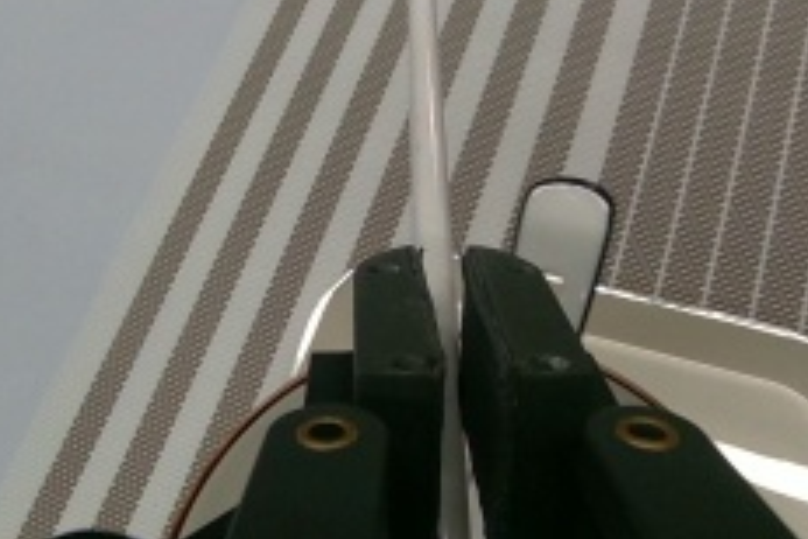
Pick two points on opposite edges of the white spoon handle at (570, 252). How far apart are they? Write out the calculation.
True size ≈ 1.6 cm
Endpoints: (517, 239), (601, 260)
Size in pixels = √((601 − 517)² + (260 − 239)²) = 87 px
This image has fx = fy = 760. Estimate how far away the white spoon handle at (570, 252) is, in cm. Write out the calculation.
Distance = focal length × true size ÷ size in pixels = 760 × 1.6 ÷ 87 = 14.0 cm
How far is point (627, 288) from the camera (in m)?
0.220
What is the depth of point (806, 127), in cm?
22.7
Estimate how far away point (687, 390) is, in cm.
20.1
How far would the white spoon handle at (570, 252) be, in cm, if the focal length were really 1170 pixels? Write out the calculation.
Distance = focal length × true size ÷ size in pixels = 1170 × 1.6 ÷ 87 = 21.5 cm
